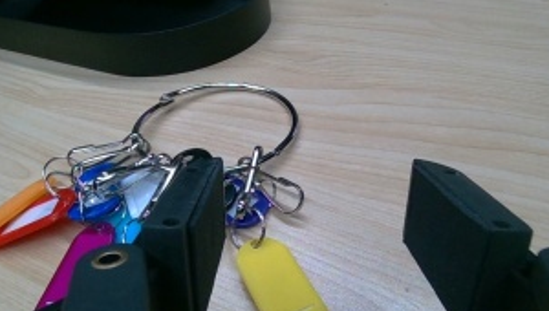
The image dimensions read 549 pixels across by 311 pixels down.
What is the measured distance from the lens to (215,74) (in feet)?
0.869

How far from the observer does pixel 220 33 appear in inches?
10.43

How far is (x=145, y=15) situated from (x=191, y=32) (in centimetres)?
11.4

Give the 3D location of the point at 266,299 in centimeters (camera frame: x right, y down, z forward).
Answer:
(-0.3, 5.0, 13.7)

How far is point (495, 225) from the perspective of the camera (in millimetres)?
70

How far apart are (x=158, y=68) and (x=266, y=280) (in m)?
0.177

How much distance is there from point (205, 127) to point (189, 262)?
0.157 m

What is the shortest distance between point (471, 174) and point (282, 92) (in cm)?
11.6

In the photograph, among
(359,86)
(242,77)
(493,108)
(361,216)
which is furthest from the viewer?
(242,77)

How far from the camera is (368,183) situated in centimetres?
18.1

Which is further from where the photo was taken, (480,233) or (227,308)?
(227,308)

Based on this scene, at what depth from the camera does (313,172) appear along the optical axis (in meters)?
0.189

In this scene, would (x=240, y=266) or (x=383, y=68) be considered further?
(x=383, y=68)

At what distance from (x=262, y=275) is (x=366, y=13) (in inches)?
9.49

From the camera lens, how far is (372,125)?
0.694ft

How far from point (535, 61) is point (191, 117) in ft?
0.697

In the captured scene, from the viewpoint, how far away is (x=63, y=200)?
171mm

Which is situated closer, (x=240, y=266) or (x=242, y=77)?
(x=240, y=266)

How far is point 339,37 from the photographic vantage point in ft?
0.946

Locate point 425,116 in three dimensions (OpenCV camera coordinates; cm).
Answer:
(8.1, -2.1, 21.4)

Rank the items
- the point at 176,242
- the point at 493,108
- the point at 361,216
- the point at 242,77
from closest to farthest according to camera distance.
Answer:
the point at 176,242, the point at 361,216, the point at 493,108, the point at 242,77

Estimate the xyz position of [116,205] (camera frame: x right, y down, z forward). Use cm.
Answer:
(-6.7, 2.1, 16.9)

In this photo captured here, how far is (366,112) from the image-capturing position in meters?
0.221
